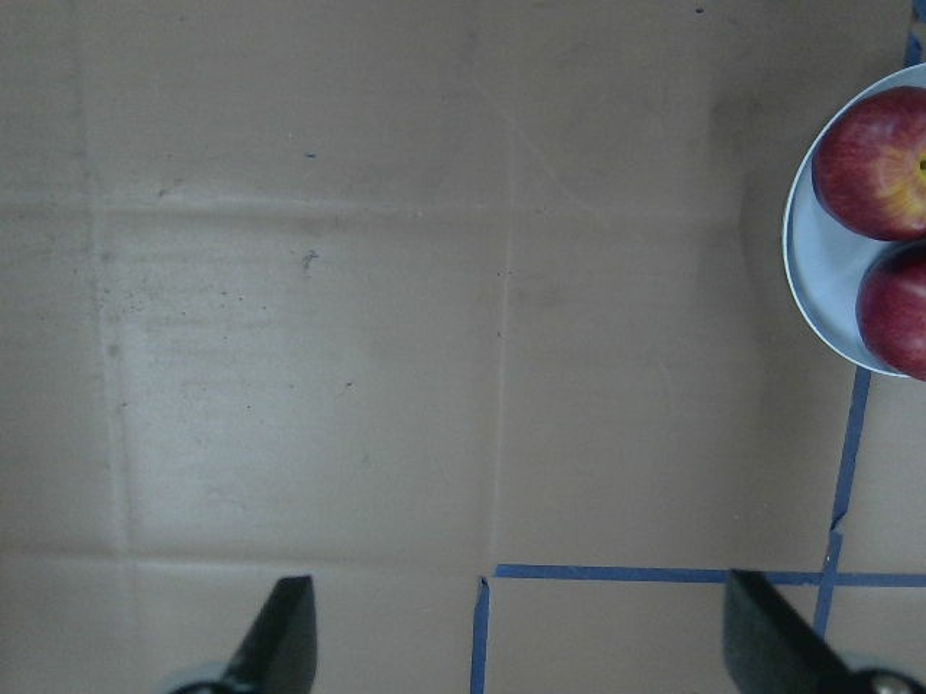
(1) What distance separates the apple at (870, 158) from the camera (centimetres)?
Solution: ~33.6 cm.
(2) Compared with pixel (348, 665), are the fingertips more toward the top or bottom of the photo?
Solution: Top.
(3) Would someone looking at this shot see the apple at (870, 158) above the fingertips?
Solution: Yes.
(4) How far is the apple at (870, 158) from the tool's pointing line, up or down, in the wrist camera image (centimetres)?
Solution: Up: 13.2 cm.
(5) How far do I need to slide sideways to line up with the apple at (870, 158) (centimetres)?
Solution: Right: 19.0 cm.
